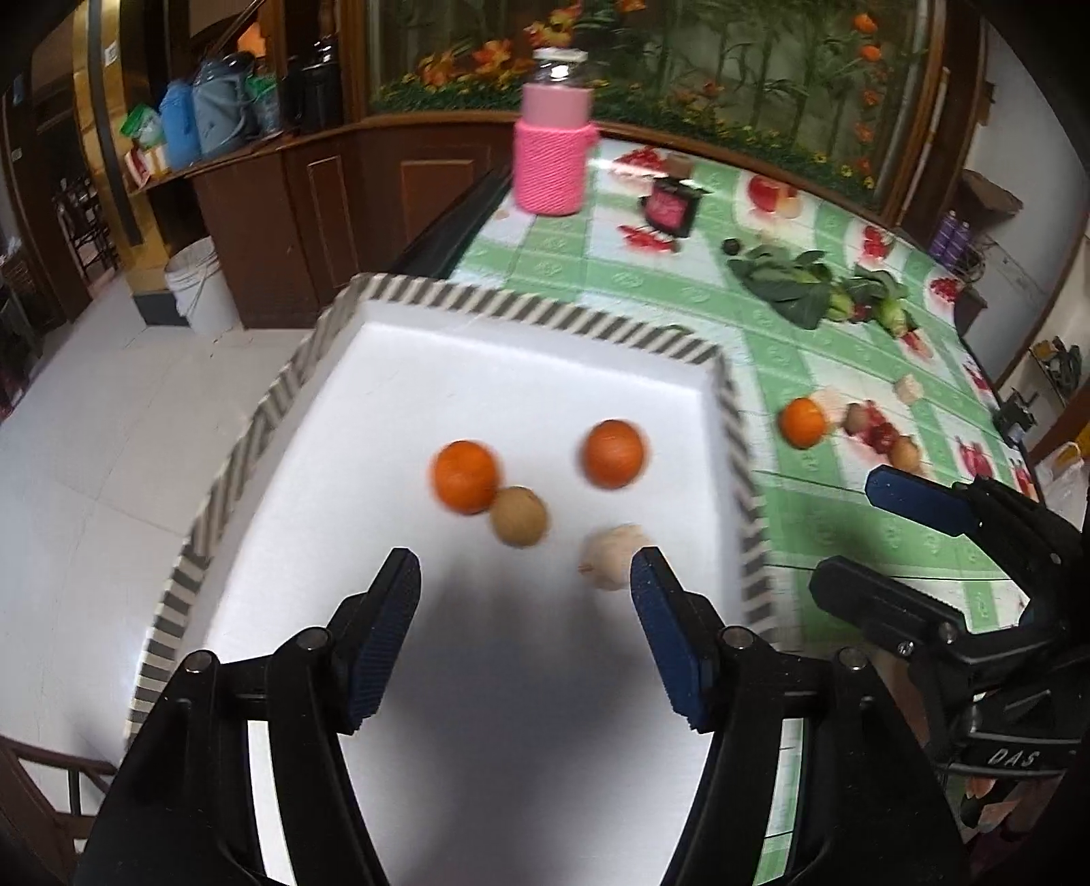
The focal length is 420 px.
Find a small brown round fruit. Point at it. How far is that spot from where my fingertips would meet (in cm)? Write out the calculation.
Where the fingertips would meet: at (524, 556), depth: about 13.1 cm
Small brown round fruit: at (520, 518), depth: about 16.6 cm
Ahead = object depth - fingertip depth = 16.6 - 13.1 = 3.5 cm
Right of the fingertips: about -0.2 cm
Down from the fingertips: about -0.6 cm
Total distance = sqrt(ahead^2 + right^2 + down^2) = sqrt(3.5^2 + (-0.2)^2 + (-0.6)^2) = 3.6 cm
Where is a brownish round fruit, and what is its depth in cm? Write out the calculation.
Position in the image: (614, 453)
Edge pixels: (598, 486), (629, 423)
Apparent span = sqrt((629 - 598)^2 + (486 - 423)^2) = 70 px
True span: about 3.2 cm
Distance from the camera = focal length * true span / apparent span = 420 * 3.2 / 70 = 19.2 cm
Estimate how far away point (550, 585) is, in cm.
16.9
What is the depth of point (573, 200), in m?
0.39
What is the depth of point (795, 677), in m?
0.06
